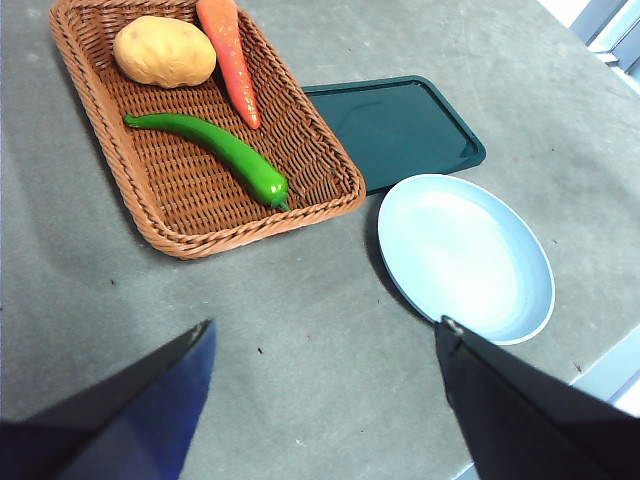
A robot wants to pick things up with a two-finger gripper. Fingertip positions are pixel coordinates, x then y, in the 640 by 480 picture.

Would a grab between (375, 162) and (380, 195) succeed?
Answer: No

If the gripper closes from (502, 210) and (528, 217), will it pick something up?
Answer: No

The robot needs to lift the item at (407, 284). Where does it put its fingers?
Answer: [[389, 184], [413, 208]]

